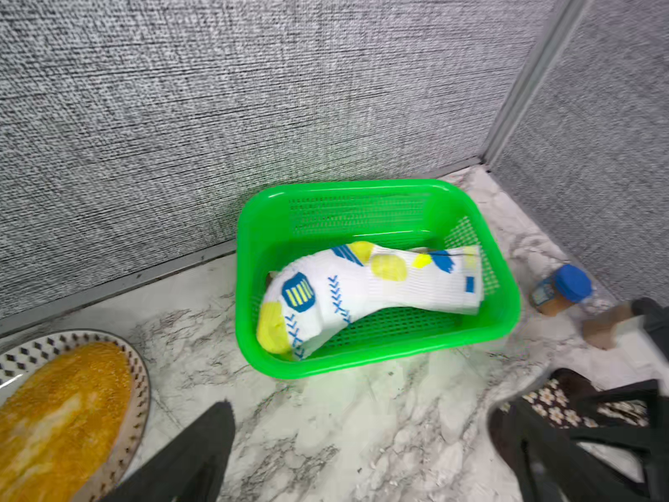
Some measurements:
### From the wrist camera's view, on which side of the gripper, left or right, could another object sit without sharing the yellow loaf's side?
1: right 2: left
1

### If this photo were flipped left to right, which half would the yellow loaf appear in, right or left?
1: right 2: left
1

